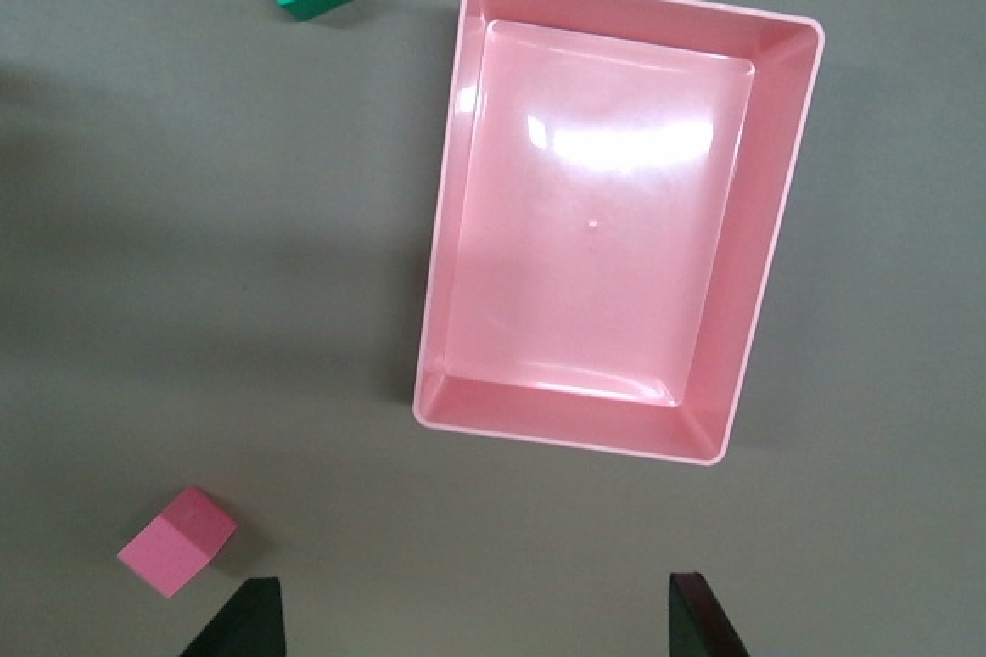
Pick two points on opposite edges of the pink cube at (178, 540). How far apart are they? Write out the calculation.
Real size ~ 5.9 cm
Edges: (156, 518), (204, 566)
Apparent size = sqrt((204 - 156)**2 + (566 - 518)**2) = 68 px
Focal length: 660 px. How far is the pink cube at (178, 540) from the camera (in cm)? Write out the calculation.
Distance = focal length * real size / apparent size = 660 * 5.9 / 68 = 57.3 cm
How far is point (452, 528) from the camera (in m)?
0.626
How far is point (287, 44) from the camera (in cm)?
51.9
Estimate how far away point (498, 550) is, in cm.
63.3
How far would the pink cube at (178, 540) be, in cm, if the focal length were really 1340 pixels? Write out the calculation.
Distance = focal length * real size / apparent size = 1340 * 5.9 / 68 = 116.3 cm
